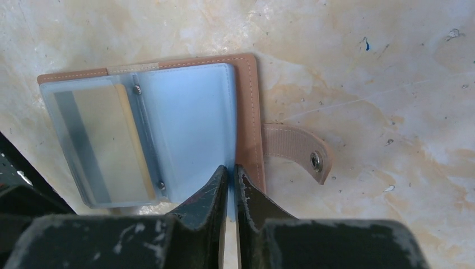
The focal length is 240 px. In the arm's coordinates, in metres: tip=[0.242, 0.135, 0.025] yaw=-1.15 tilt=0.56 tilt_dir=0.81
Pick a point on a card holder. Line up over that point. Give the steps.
Card holder: pixel (144, 123)
Going straight down, the gripper lands at: (236, 160)
Gap right in the picture ≈ -0.060 m
Gap up in the picture ≈ 0.023 m
Picture right, in the arm's axes = (cos(yaw), sin(yaw)) = (cos(-1.15), sin(-1.15)) = (0.408, -0.913)
Picture up, in the arm's axes = (-sin(yaw), cos(yaw)) = (0.913, 0.408)
Move = gap right · picture right + gap up · picture up = -0.060 · (0.408, -0.913) + 0.023 · (0.913, 0.408) = (-0.003, 0.064) m
New position = tip + move = (0.242, 0.135) + (-0.003, 0.064) = (0.239, 0.199) m
Length of the move = √((-0.003)² + 0.064²) = 0.064 m
Lined up already (within 0.02 m)? 0.064 ≥ 0.02, so no
